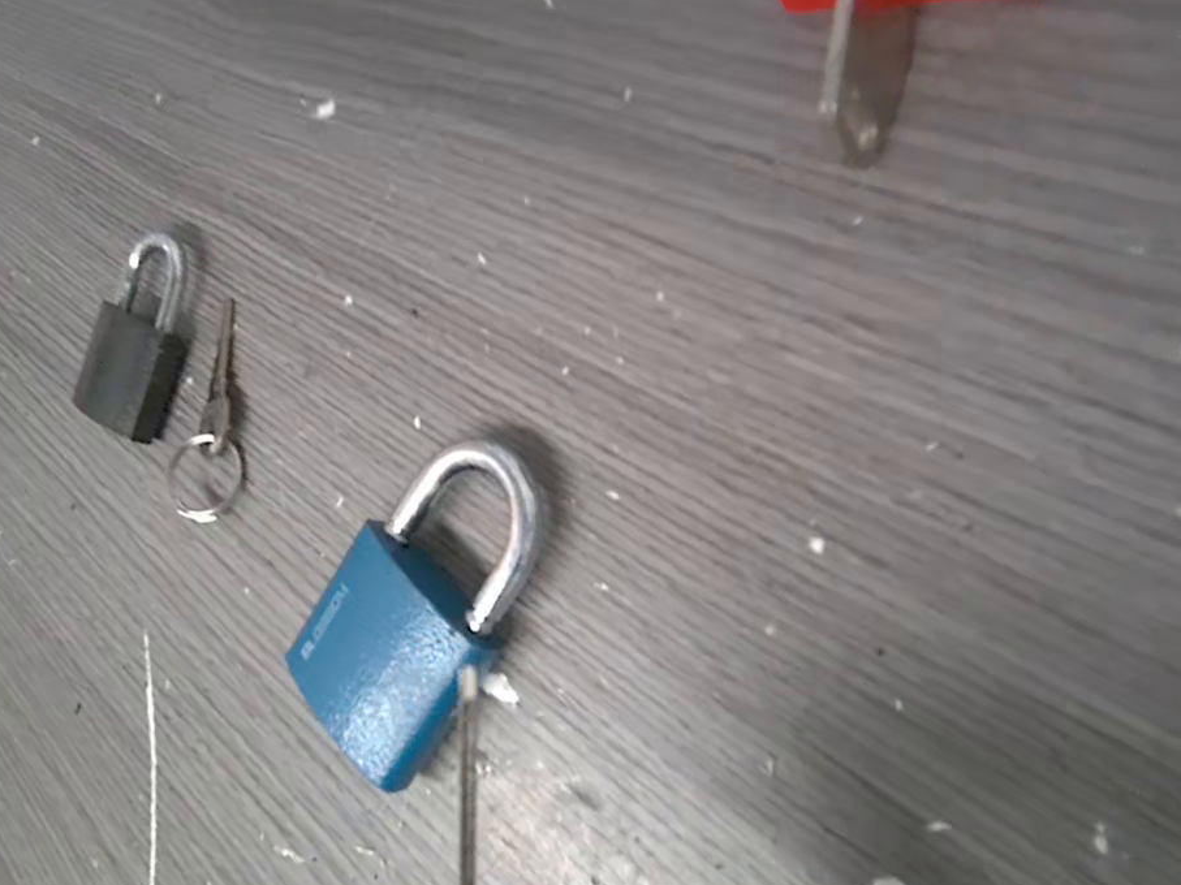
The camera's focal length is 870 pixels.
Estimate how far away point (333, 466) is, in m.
0.199
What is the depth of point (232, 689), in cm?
21.1
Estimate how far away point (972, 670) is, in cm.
12.2
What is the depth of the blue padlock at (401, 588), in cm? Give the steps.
Actual size ≈ 3.6 cm
Edge pixels: (349, 552), (498, 655)
Size in pixels = √((498 − 349)² + (655 − 552)²) = 181 px
Depth = focal length × actual size / size in pixels = 870 × 3.6 / 181 = 17.3 cm
